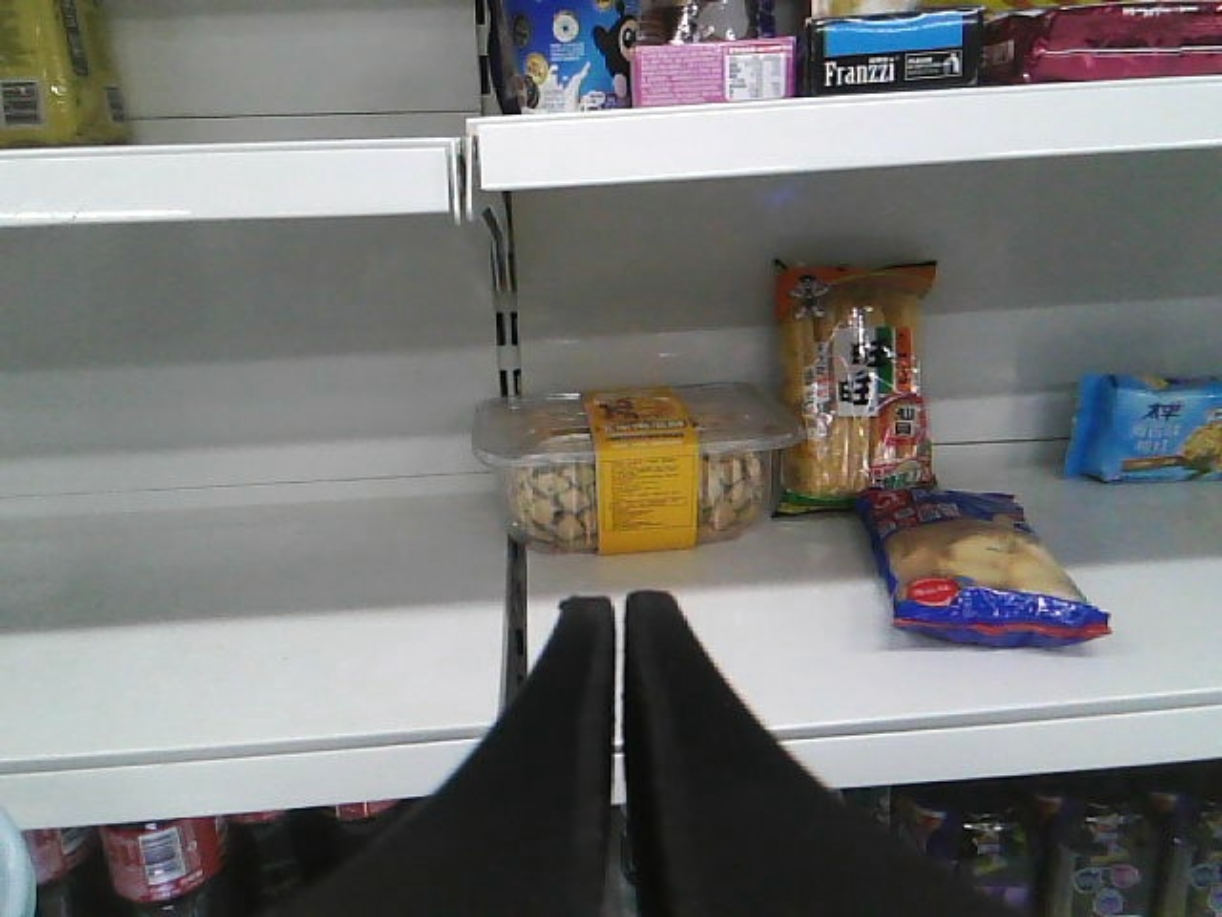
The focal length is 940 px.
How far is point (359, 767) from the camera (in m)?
0.491
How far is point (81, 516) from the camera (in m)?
0.796
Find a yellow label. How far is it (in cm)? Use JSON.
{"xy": [646, 447], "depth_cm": 64.3}
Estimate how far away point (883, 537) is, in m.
0.644
